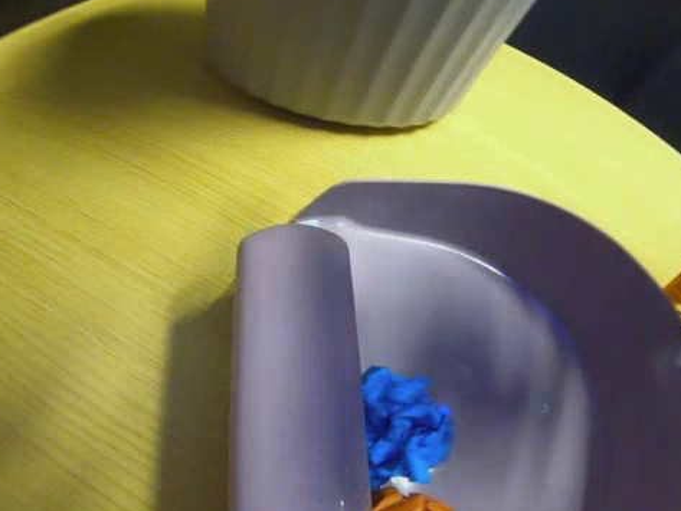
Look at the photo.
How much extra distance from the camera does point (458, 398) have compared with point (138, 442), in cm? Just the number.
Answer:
3.8
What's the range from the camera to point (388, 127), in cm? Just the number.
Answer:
24.4
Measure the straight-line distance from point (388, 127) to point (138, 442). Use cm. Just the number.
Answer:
20.9
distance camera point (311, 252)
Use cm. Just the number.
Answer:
14.4
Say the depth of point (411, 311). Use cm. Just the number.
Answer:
17.4
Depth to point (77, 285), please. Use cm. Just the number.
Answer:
14.5
